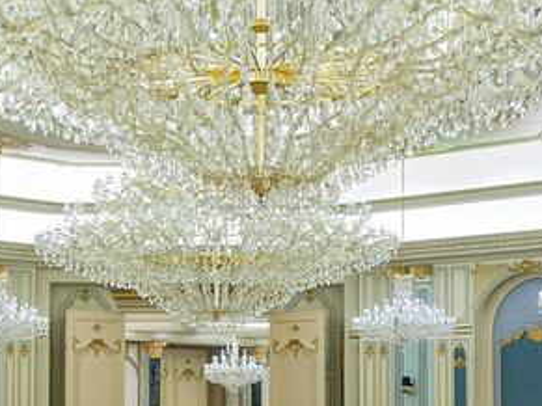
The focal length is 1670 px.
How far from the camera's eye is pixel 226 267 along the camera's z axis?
1832cm

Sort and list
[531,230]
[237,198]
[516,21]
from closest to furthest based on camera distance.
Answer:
[516,21]
[237,198]
[531,230]

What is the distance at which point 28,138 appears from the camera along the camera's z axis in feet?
80.5

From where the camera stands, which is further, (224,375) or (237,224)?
(224,375)

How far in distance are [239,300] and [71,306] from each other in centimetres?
920

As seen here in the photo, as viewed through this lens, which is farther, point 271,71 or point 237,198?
point 237,198

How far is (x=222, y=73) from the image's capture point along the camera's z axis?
9.92m

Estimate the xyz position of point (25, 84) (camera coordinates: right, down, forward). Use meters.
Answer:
(-1.52, -0.73, 10.33)

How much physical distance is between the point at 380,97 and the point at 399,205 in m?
17.4

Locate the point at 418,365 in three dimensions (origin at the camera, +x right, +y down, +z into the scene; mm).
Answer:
(2348, 2600, 26793)

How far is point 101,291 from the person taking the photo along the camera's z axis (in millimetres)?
28490

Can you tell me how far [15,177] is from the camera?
27786mm

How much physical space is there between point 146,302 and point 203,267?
1129cm

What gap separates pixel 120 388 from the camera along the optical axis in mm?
28788

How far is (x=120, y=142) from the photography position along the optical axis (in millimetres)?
11430

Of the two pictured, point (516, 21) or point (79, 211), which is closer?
point (516, 21)

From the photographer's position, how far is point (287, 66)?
10027mm

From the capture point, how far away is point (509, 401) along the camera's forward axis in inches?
1039

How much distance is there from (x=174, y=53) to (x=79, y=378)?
62.4ft

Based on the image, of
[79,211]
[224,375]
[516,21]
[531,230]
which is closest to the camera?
[516,21]

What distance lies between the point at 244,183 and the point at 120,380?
18.0 m

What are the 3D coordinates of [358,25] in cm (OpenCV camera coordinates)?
(48, -97, 908)

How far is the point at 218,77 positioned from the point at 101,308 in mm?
18906
